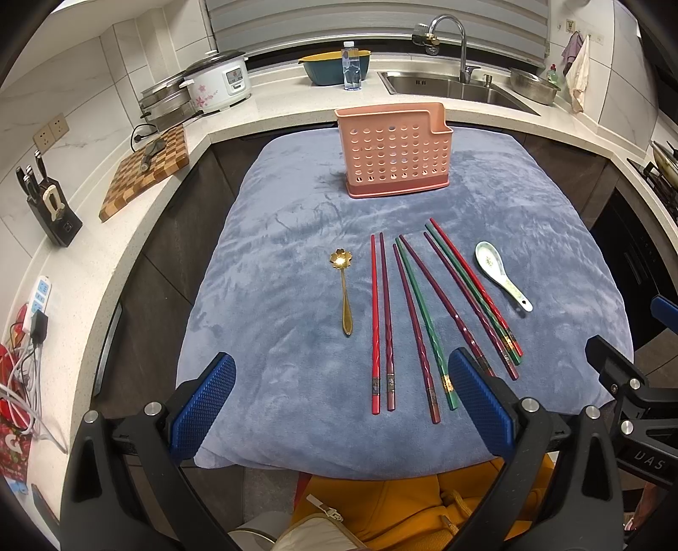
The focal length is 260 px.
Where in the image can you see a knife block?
[42,210]

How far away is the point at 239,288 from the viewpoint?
1.126ft

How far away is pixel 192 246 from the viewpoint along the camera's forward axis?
633 millimetres

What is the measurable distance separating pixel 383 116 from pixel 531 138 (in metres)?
0.68

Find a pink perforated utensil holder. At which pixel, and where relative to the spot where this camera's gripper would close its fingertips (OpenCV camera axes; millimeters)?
[395, 156], offset (88, -222, 245)

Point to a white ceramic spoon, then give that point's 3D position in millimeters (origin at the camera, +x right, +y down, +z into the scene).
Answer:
[500,276], at (217, 1, 304)

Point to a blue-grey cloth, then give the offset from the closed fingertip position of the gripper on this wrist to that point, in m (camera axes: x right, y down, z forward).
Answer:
(296, 237), offset (-0.066, -0.093, 0.261)

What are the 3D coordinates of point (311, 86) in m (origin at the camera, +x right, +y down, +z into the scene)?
(-0.106, -0.717, 0.797)

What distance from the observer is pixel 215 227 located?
75.5 centimetres

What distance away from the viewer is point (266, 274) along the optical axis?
0.35 m

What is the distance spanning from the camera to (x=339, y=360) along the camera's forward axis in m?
0.28

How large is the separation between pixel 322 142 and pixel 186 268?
18.72 inches

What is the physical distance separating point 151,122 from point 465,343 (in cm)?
130.4

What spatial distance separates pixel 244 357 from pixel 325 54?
1140mm

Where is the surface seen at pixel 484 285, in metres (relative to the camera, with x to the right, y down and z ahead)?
(0.192, 0.013, 0.308)

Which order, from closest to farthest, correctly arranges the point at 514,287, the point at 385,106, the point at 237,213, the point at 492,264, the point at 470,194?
the point at 514,287
the point at 492,264
the point at 385,106
the point at 470,194
the point at 237,213

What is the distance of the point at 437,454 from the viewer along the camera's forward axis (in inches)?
8.07

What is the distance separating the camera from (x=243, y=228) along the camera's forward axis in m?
0.43

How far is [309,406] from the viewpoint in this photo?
251 millimetres

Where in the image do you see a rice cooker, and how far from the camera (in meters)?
(218, 83), 0.667 meters

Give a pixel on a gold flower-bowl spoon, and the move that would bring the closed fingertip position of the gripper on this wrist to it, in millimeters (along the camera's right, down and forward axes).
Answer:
(344, 292), offset (7, -14, 194)

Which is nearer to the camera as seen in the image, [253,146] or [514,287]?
[514,287]

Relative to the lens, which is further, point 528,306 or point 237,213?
point 237,213
